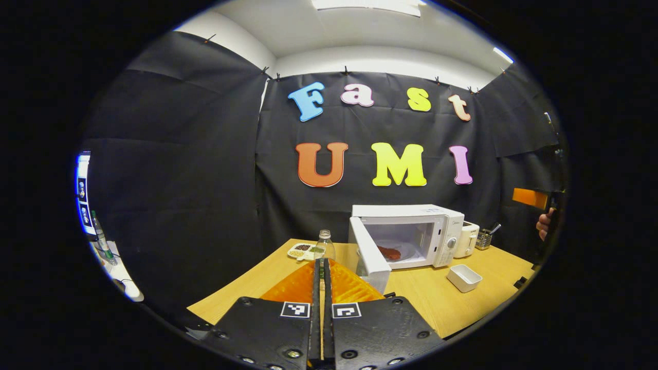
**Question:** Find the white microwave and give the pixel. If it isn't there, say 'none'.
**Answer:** (411,214)

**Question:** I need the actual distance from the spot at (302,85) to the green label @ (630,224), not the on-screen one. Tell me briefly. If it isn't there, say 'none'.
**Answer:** none

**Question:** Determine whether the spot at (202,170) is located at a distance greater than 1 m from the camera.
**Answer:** no

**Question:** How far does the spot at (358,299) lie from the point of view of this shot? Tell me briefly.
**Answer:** Roughly 0.073 m.

